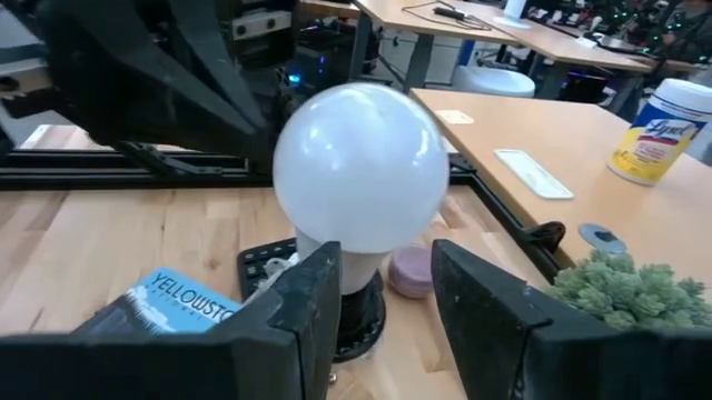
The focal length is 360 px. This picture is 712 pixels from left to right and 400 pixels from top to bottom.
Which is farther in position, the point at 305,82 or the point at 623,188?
the point at 305,82

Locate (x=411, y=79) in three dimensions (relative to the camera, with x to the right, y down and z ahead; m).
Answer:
(0.302, -0.647, 1.949)

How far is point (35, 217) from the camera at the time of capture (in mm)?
420

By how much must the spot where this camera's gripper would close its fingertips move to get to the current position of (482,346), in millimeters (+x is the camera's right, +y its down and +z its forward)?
(16, 12, -34)

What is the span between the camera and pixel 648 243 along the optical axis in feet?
1.966

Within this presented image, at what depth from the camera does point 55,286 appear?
356mm

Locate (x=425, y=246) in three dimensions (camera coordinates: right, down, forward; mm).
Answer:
(97, 65, 497)

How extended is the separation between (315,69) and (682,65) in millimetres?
2450

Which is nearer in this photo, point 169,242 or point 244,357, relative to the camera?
point 244,357

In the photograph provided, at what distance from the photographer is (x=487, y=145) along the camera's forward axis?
80.3 cm

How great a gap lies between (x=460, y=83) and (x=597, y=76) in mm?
1255

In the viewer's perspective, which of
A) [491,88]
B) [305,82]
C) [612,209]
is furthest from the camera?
[305,82]

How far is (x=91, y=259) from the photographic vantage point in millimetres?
388

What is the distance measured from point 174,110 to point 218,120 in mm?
19

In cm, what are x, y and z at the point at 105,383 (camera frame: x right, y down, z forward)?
(-2.4, 1.8, 3.5)

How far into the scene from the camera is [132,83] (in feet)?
0.475

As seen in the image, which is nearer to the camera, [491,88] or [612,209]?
[612,209]

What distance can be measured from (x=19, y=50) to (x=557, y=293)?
1.394 feet

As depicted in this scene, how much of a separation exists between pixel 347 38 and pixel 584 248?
6.870ft

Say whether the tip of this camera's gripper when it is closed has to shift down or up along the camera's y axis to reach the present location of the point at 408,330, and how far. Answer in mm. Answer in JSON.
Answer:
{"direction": "down", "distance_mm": 123}

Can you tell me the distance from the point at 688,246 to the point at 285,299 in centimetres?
80.2

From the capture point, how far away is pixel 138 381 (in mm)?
35

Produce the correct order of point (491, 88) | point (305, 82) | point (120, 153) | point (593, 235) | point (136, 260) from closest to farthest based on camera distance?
point (136, 260), point (120, 153), point (593, 235), point (491, 88), point (305, 82)

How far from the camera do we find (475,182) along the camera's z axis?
63.0cm

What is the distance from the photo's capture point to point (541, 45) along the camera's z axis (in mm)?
2009

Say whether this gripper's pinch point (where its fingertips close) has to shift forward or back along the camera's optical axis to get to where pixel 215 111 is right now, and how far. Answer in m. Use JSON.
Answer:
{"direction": "forward", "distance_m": 0.036}

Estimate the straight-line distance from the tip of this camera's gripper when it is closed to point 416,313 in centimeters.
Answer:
32.4
